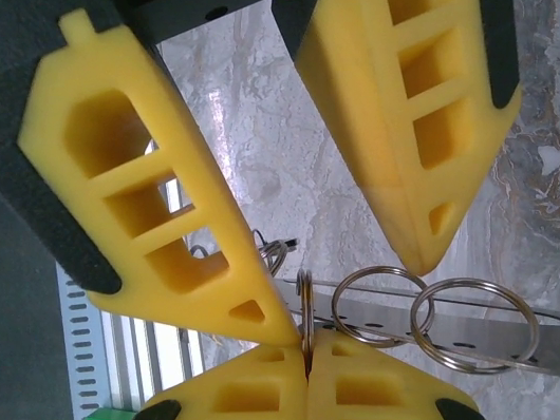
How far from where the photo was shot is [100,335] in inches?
14.72

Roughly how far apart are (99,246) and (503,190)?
11.99 inches

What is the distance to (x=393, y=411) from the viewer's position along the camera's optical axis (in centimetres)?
6.1

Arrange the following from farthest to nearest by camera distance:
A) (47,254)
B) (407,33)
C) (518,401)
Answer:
(47,254)
(518,401)
(407,33)

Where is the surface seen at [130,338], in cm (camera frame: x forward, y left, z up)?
(36.7, 12.9, -11.1)

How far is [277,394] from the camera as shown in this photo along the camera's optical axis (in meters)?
0.071

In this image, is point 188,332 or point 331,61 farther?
point 188,332

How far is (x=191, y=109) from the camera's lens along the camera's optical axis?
35.7 cm

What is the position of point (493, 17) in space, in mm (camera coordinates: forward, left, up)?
(63, -34, 31)

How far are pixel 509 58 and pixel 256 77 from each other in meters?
0.296

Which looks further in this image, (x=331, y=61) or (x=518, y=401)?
(x=518, y=401)

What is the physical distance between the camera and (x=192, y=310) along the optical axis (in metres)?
0.070

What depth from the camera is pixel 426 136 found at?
0.264 feet

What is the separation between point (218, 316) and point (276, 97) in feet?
0.950

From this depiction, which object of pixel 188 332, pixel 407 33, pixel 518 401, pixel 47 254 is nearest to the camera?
pixel 407 33

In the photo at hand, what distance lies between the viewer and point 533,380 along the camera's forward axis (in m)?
0.291

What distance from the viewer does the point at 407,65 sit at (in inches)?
2.77

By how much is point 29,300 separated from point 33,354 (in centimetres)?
4.9

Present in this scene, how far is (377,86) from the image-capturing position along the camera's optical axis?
63mm

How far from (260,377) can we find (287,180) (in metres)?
0.268

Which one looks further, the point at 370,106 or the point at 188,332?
the point at 188,332

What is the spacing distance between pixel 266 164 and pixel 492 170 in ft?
0.575

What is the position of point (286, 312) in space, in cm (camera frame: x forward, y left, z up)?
(7.8, -0.1, -1.9)
